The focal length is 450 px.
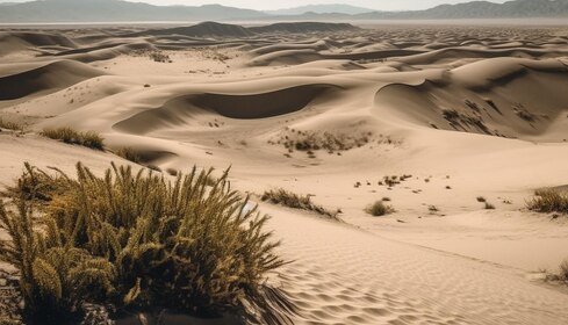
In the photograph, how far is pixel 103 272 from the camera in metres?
2.89

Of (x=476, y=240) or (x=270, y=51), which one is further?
(x=270, y=51)

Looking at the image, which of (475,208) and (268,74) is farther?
(268,74)

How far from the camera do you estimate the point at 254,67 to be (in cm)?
5436

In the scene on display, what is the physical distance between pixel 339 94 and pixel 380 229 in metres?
20.7

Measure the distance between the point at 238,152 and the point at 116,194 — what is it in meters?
17.1

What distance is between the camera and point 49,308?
2.69 metres

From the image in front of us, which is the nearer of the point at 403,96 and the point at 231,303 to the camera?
the point at 231,303

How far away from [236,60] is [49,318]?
5994 cm

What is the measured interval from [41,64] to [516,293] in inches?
1637

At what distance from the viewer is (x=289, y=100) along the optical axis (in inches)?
1143

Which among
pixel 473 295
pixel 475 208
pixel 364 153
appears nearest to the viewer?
pixel 473 295

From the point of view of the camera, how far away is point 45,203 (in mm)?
4614

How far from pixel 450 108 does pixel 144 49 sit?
54.4 meters

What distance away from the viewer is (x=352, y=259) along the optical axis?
19.9ft

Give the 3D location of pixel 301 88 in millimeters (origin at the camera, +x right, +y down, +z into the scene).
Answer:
(1183, -4941, 30170)

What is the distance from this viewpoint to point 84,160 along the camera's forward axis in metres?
10.8

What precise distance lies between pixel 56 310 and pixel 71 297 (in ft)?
0.39

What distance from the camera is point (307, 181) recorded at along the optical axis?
54.0ft

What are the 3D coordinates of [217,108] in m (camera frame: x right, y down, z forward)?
(-3.93, -3.23, 27.19)

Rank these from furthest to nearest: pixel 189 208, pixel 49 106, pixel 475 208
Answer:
1. pixel 49 106
2. pixel 475 208
3. pixel 189 208

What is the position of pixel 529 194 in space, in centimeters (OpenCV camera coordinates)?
(670, 87, 1201)

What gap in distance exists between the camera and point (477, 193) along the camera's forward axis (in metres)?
13.0
